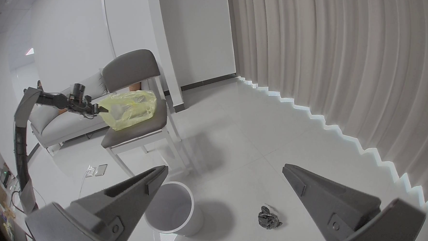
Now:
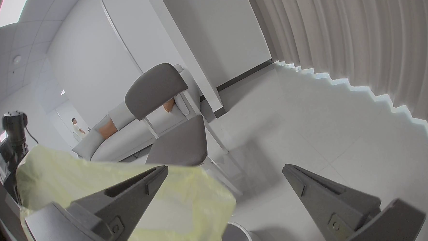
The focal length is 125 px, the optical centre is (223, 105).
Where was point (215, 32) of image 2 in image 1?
[192, 37]
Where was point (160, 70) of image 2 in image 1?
[141, 54]
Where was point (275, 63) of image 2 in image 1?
[237, 77]
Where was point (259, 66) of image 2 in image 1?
[223, 77]
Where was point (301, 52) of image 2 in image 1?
[260, 72]
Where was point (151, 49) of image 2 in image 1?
[130, 34]
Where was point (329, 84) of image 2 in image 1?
[278, 101]
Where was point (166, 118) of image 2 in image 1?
hidden
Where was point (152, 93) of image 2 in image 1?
[129, 71]
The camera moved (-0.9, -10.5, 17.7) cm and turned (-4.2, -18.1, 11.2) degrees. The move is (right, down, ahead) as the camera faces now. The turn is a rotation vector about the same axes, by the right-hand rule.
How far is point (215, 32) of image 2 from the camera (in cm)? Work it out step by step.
In image 1: (192, 37)
Lens distortion: too large to triangulate
Estimated depth ≈ 172.0 cm
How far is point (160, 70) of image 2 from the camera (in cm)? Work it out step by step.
In image 1: (141, 54)
Lens distortion: too large to triangulate
Estimated depth ≈ 62.2 cm
